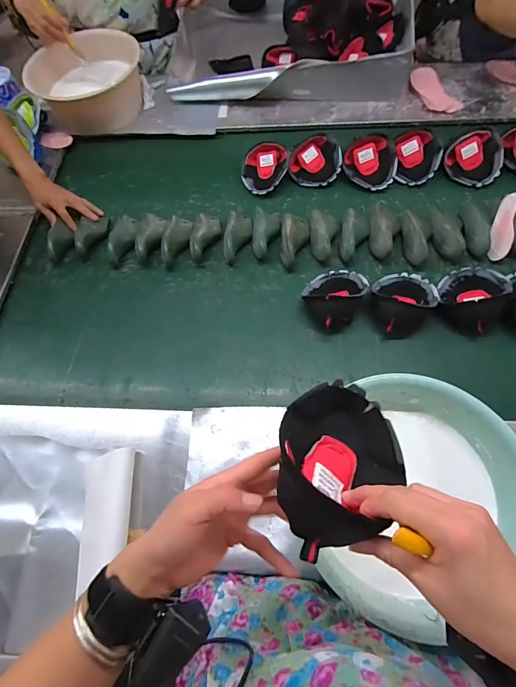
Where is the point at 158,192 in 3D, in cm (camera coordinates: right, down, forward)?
(-25.6, -38.9, 91.5)

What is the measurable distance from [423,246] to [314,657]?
687mm

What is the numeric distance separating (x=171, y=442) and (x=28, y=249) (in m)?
0.610

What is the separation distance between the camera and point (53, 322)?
777 mm

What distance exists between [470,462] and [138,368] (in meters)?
0.589

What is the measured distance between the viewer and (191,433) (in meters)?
0.619

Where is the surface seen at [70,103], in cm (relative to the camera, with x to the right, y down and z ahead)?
(-48.0, -61.3, 90.9)

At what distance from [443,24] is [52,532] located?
1488 mm

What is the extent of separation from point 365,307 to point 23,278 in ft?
2.516

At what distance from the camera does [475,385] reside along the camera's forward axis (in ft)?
2.233

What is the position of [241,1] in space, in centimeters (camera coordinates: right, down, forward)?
(-5.4, -109.5, 113.8)

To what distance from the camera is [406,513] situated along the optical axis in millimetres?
252

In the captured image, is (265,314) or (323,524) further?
(265,314)

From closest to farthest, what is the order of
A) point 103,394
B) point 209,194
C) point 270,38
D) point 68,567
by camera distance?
point 68,567 < point 103,394 < point 209,194 < point 270,38

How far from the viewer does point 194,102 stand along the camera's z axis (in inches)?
38.66

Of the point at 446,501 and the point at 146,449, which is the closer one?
the point at 446,501

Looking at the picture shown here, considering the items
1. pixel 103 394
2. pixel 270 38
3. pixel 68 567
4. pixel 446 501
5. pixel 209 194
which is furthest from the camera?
pixel 270 38

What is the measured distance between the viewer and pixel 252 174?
0.881 metres

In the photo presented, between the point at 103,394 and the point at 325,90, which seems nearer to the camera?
the point at 103,394

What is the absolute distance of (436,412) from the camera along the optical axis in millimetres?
546

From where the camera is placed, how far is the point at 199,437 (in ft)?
2.024

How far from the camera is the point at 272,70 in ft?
2.939

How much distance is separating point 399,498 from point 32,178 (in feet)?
3.160
